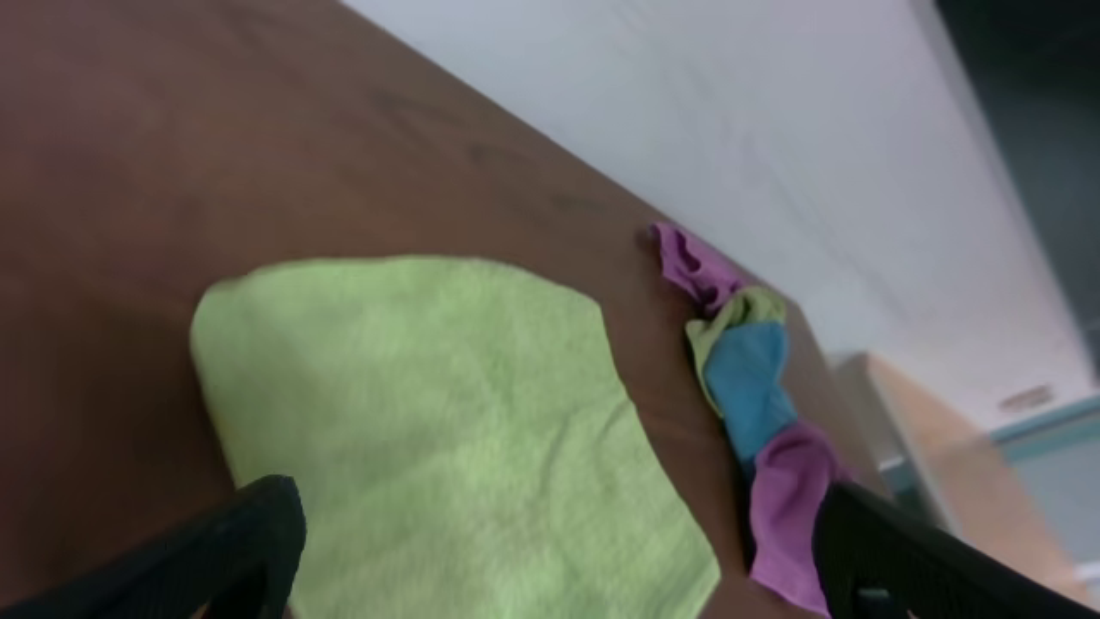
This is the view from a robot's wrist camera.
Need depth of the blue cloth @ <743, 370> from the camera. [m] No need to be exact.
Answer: 0.58 m
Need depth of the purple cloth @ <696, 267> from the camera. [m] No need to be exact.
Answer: 0.69 m
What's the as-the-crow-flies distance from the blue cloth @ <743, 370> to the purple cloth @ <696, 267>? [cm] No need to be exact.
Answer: 16 cm
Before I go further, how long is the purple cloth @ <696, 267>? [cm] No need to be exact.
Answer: 13 cm
